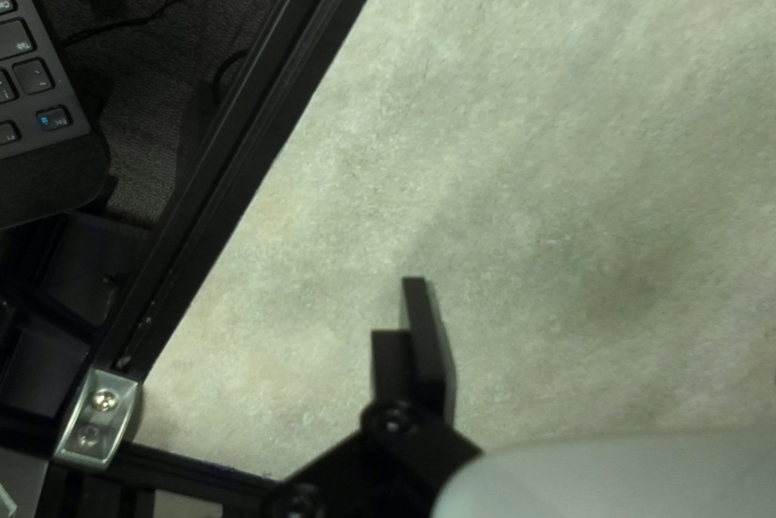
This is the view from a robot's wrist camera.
(1) Would you say the metal bracket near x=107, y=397 is narrower than 3.4 cm? Yes or no?
Solution: Yes
(2) Determine whether the metal bracket must move left or right to become horizontally centred in the image.
Solution: Right
